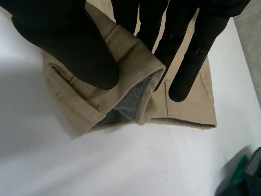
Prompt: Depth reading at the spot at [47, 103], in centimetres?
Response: 16.5

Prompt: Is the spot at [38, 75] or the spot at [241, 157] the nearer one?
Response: spot at [38, 75]

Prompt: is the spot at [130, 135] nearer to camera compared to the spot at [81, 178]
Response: no

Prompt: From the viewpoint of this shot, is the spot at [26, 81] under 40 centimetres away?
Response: yes

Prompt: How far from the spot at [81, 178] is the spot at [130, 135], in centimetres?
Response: 7.9

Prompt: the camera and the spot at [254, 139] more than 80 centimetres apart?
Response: no

